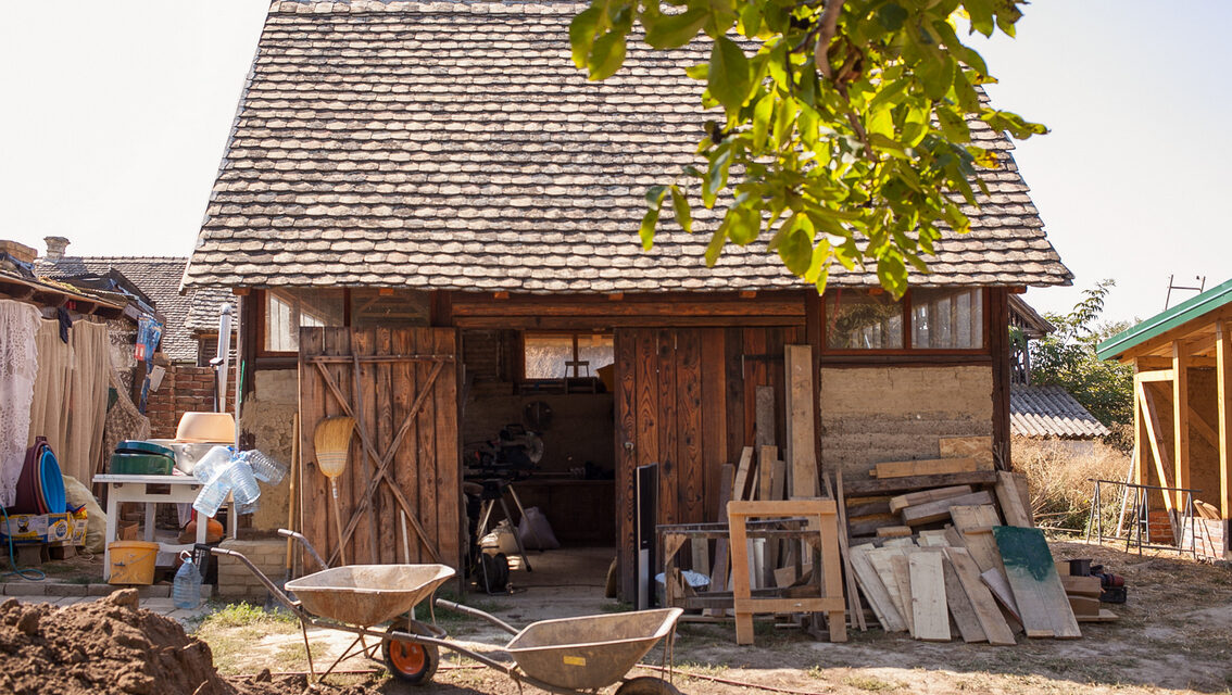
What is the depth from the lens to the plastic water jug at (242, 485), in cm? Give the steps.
Opposite edges: (238, 458), (248, 504)
Physical size across the view ≈ 39.6 cm
Size in the image = √((248 - 238)² + (504 - 458)²) = 47 px
Focal length ≈ 990 px
Distance = focal length × physical size / size in the image = 990 × 39.6 / 47 = 834.1 cm
